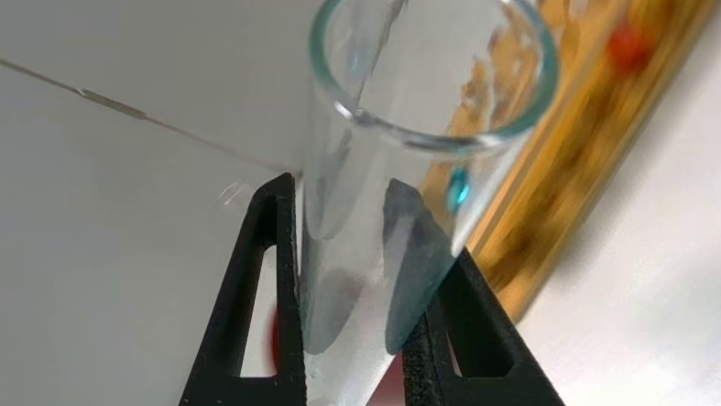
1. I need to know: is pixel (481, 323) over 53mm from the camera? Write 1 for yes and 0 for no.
1
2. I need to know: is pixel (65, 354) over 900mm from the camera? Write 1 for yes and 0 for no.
0
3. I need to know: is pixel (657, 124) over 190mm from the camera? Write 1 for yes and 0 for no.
1
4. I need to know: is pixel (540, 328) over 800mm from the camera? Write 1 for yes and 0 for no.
0
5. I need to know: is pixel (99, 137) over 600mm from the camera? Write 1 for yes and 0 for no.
0
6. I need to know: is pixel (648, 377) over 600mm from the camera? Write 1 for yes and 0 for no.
0
